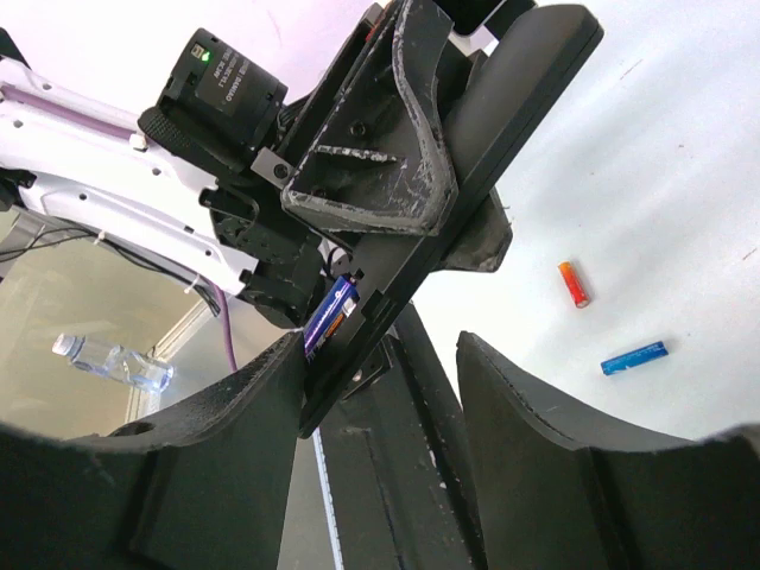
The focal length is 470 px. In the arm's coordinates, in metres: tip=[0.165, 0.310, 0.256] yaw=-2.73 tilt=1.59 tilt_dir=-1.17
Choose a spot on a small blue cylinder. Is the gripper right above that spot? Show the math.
Small blue cylinder: at (647, 353)
Spot straight below the gripper: (381, 340)
Error right in the image ≈ 0.047 m
Error up in the image ≈ 0.085 m (measured in the arm's xy plane; from this camera angle, the point appears below the landing spot)
Image right, in the arm's axes = (cos(yaw), sin(yaw)) = (cos(-2.73), sin(-2.73)) = (-0.916, -0.400)
Image up, in the arm's axes = (-sin(yaw), cos(yaw)) = (0.400, -0.916)
Move = error right × image right + error up × image up = 0.047 × (-0.916, -0.400) + 0.085 × (0.400, -0.916) = (-0.009, -0.097) m
Target = tip + move = (0.165, 0.310) + (-0.009, -0.097) = (0.156, 0.213) m
Length of the move = √((-0.009)² + (-0.097)²) = 0.097 m
Lined up (within 0.02 m)? 0.097 ≥ 0.02, so no
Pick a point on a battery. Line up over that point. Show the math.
Battery: at (339, 303)
Spot straight below the gripper: (381, 340)
Error right in the image ≈ -0.005 m
Error up in the image ≈ 0.009 m
Image right, in the arm's axes = (cos(yaw), sin(yaw)) = (cos(-2.73), sin(-2.73)) = (-0.916, -0.400)
Image up, in the arm's axes = (-sin(yaw), cos(yaw)) = (0.400, -0.916)
Move = error right × image right + error up × image up = -0.005 × (-0.916, -0.400) + 0.009 × (0.400, -0.916) = (0.008, -0.006) m
Target = tip + move = (0.165, 0.310) + (0.008, -0.006) = (0.173, 0.304) m
Length of the move = √(0.008² + (-0.006)²) = 0.010 m
Lined up already (within 0.02 m)? 0.010 < 0.02, so yes
